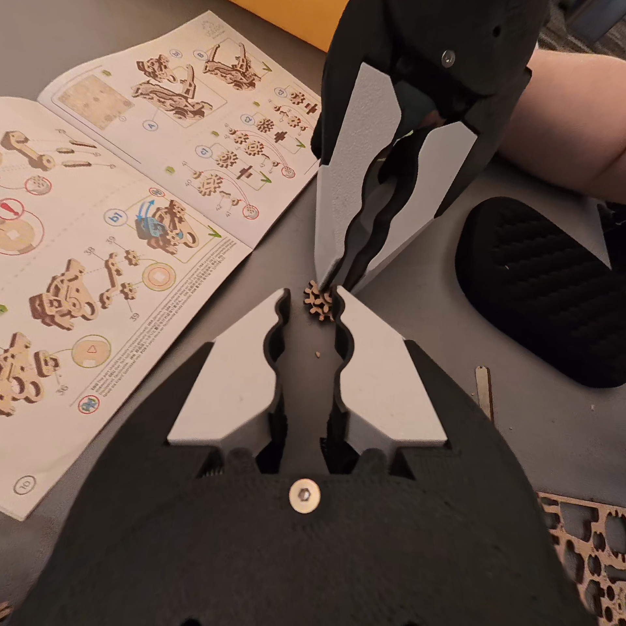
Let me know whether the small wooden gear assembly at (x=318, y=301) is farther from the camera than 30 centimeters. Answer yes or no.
no
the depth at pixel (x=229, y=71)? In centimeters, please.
19.6 centimeters
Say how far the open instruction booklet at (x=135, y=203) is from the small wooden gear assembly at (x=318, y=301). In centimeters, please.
11.3 centimeters
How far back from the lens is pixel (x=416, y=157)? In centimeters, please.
12.6 centimeters
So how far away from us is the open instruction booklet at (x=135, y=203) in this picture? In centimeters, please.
14.0 centimeters
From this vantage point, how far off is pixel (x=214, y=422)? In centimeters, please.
6.8 centimeters
